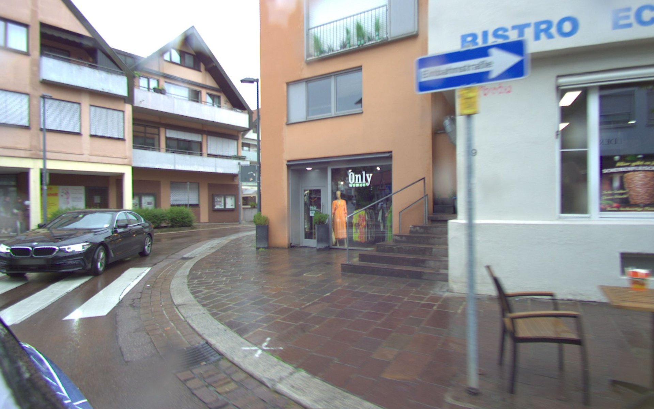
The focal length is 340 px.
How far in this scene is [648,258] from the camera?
4544 mm

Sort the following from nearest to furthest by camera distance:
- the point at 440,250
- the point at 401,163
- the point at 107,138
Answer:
the point at 440,250 < the point at 401,163 < the point at 107,138

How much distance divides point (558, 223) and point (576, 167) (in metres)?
0.87

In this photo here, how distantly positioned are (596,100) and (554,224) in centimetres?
176

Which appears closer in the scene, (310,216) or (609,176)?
(609,176)

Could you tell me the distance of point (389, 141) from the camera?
979cm

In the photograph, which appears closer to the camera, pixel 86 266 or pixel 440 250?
pixel 440 250

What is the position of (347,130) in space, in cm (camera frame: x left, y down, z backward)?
(-78, -217, -1046)

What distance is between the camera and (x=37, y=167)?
1599cm

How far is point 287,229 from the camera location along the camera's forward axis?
38.2ft

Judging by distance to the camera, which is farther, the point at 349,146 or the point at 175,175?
the point at 175,175

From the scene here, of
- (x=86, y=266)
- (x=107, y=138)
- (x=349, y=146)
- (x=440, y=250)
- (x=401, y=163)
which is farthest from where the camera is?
(x=107, y=138)

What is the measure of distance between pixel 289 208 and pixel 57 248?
6.41 m

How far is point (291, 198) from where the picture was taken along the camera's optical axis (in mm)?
11737

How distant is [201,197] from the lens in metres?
25.1

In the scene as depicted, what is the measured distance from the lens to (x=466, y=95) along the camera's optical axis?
102 inches

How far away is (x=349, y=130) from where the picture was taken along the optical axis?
1043cm

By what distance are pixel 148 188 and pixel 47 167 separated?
21.2ft

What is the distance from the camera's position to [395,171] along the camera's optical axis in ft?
31.8

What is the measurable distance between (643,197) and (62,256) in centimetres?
1023

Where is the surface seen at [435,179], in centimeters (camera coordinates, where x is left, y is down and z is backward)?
(-310, -64, -932)

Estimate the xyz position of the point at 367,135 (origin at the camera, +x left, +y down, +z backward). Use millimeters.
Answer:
(-1348, -1953, -10116)

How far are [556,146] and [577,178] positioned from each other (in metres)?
0.57
